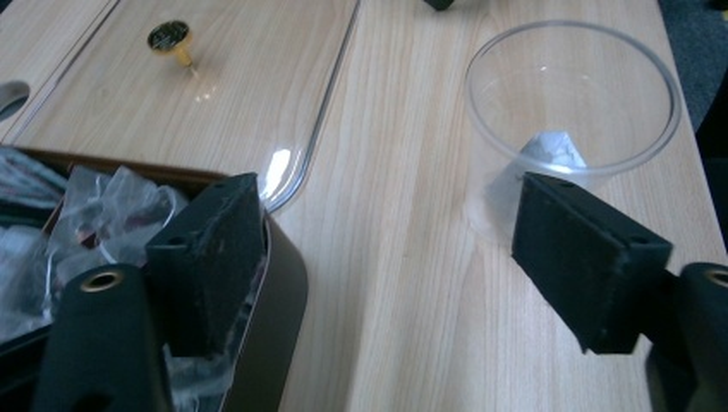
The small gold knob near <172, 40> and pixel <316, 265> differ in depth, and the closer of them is pixel <316, 265>.
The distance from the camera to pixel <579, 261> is 0.078 m.
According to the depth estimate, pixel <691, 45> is 1.187 m from the camera.
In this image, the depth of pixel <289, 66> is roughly 0.291 m.
